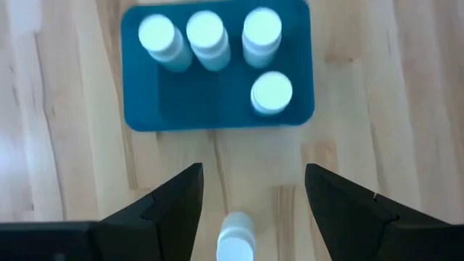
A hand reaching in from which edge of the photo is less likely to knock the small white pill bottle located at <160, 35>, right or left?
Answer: right
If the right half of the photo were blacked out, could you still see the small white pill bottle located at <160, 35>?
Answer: yes
